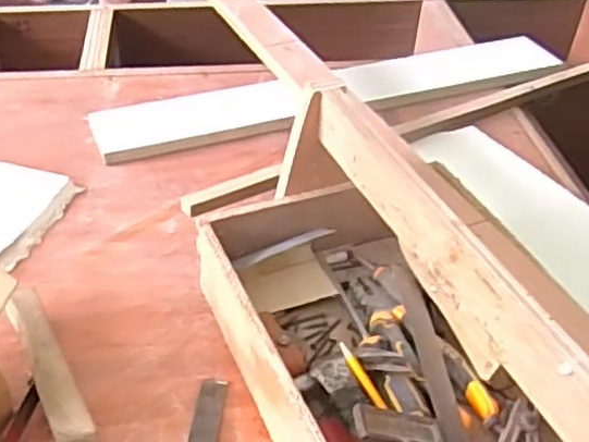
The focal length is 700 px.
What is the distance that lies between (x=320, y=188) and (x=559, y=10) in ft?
2.90

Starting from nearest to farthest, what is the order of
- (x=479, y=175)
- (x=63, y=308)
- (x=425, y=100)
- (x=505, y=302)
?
(x=505, y=302) → (x=63, y=308) → (x=479, y=175) → (x=425, y=100)

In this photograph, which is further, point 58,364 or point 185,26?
point 185,26

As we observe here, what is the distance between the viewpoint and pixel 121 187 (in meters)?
0.83

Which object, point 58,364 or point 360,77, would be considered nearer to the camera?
point 58,364

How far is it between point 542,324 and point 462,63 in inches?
26.17

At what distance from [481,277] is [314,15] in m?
0.99

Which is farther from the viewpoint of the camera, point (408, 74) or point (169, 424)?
point (408, 74)

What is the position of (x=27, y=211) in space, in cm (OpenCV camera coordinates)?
(-29.8, -1.0, 77.0)

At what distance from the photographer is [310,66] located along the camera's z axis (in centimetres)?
84.0

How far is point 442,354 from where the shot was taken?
0.61 meters

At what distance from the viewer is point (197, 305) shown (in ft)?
2.28

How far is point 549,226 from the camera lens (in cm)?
81.7

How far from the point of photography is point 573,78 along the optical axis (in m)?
1.08

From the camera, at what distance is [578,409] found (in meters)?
0.40

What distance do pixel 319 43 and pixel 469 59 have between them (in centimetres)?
42.3

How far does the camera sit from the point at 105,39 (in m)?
1.12

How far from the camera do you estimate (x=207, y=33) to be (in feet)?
4.25

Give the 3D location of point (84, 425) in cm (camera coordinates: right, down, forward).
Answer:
(-16.4, 16.0, 53.7)

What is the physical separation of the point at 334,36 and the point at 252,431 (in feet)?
3.15

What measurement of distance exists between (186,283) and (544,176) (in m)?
0.46

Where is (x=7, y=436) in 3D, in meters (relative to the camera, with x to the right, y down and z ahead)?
(-0.228, 0.170, 0.540)

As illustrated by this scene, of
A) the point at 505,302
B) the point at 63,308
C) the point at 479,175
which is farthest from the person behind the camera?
the point at 479,175
